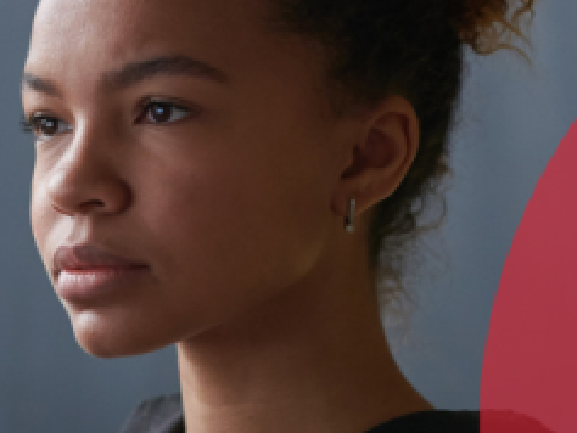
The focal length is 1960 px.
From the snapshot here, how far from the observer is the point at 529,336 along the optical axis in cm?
158

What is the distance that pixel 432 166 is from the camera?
1013 millimetres

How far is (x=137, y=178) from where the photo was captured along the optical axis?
0.87 m

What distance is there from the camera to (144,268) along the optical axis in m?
0.87

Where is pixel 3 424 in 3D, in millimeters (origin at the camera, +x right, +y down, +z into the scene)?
(-293, 215, 1997)

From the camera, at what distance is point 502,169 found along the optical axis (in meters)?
1.67

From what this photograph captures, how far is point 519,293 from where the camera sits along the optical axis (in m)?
1.59

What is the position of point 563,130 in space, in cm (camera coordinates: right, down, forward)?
(22, -7, 165)

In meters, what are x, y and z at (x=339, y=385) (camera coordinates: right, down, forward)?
(0.02, 0.08, 0.95)

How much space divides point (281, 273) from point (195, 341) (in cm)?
7

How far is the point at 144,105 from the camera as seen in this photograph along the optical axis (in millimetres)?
885

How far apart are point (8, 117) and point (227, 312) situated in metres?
1.15

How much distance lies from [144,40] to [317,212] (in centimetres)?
12

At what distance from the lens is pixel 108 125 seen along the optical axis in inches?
34.7

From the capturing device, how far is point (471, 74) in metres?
1.68
